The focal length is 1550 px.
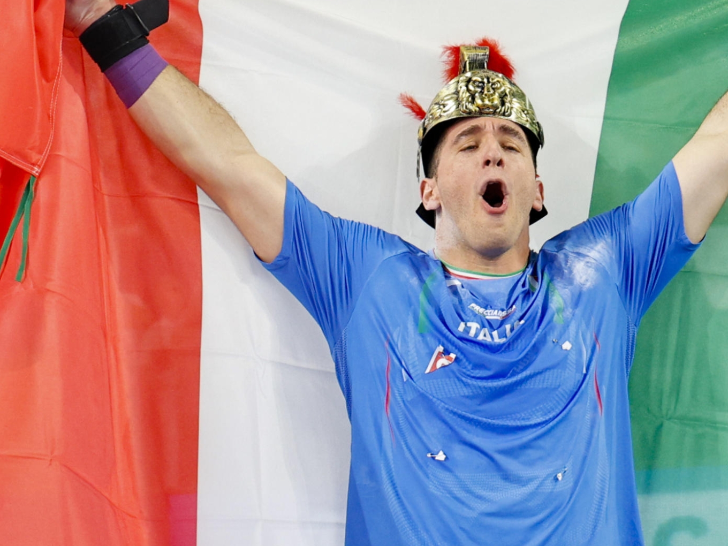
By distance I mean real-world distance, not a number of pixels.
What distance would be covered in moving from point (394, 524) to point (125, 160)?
122cm

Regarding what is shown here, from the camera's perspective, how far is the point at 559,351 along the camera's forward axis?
11.1 ft

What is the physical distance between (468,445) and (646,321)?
3.14 feet

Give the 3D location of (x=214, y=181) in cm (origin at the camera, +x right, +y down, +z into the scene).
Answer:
(-36, -22, 374)

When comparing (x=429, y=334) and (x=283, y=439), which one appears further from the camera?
(x=283, y=439)

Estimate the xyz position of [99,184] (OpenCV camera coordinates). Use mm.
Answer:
(-662, -222, 3930)

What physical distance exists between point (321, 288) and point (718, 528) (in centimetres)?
127

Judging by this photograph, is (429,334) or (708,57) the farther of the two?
(708,57)

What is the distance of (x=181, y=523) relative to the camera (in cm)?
395

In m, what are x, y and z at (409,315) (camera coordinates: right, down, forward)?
(0.10, 0.09, 3.46)

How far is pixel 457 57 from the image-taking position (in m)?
4.11

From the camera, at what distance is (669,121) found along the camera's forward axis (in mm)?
4203

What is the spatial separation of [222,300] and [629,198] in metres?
1.14

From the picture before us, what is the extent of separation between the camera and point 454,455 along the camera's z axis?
3.33 metres

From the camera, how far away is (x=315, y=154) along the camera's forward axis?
410 cm

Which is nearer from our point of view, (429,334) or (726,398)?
(429,334)

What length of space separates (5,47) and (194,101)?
458mm

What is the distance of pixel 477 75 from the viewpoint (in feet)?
12.0

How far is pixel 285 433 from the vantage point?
404cm

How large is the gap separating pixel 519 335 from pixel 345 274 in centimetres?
47

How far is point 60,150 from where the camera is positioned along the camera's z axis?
3818mm
